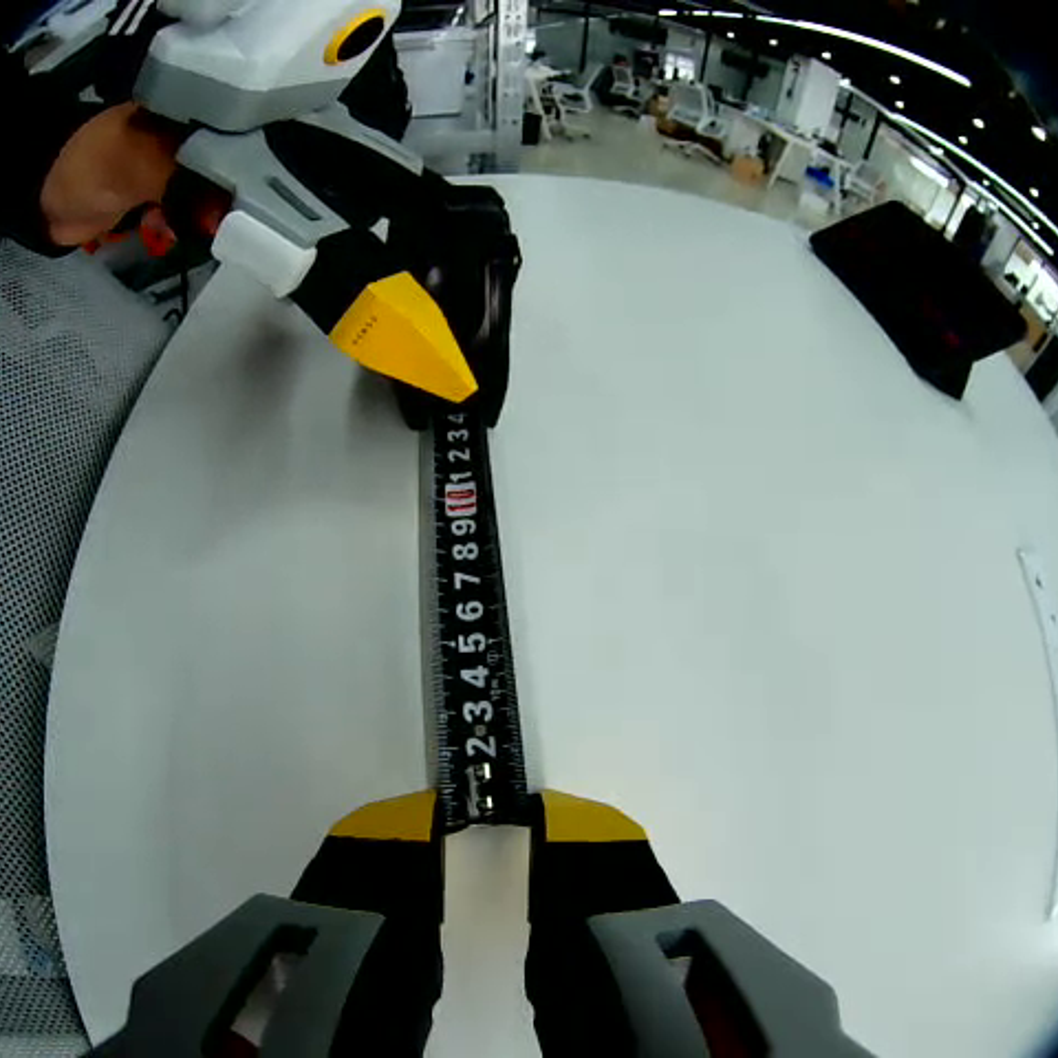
Would you mind estimating how wide the tape measure at <479, 765> is? (in centimetres) Answer in a sentence.
The breadth of the tape measure at <479, 765> is about 2.1 centimetres.
I want to know how far the tape measure at <479, 765> is from the camera. (in centimetres) Answer in a sentence.
Along the camera's viewing axis, the tape measure at <479, 765> is 11.1 centimetres out.
